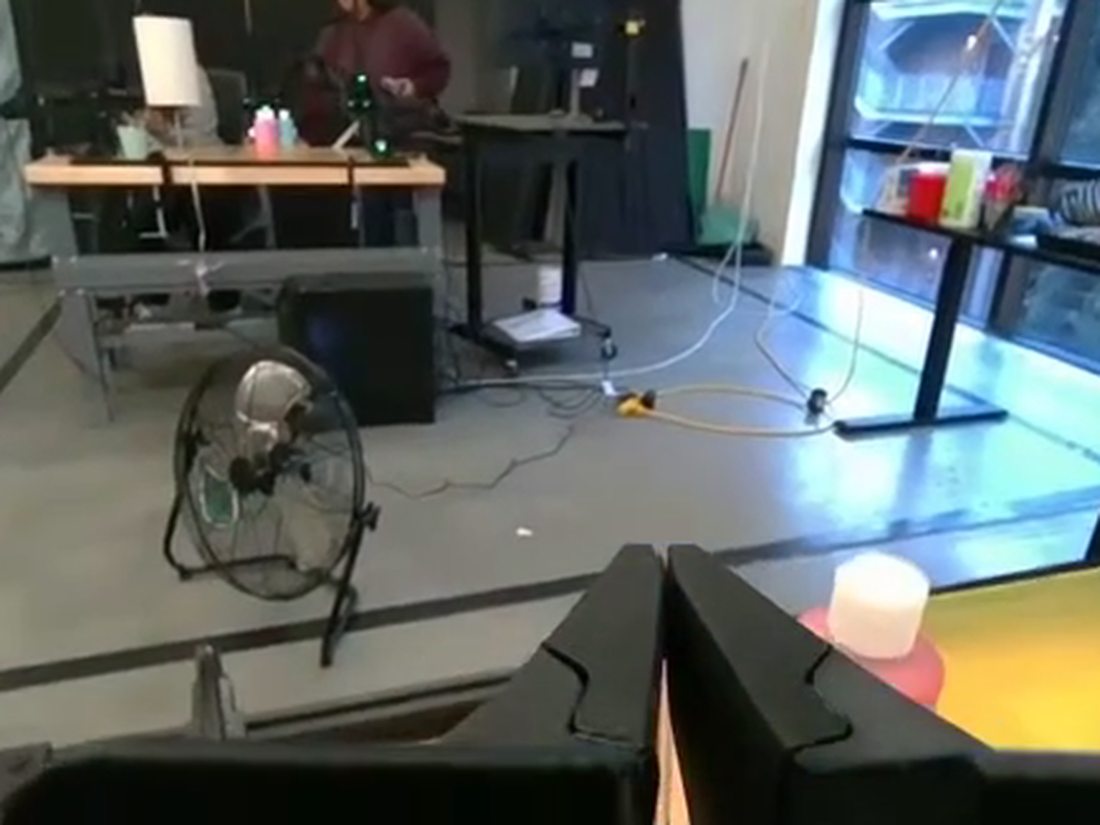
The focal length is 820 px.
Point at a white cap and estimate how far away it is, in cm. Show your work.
Pixel: (883, 585)
Edges: (832, 595), (920, 617)
Apparent size = √((920 - 832)² + (617 - 595)²) = 91 px
Actual size ≈ 2.6 cm
Distance = focal length × actual size / apparent size = 820 × 2.6 / 91 = 23.4 cm
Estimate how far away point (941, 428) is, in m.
3.08
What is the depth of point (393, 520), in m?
2.25
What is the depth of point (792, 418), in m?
3.08
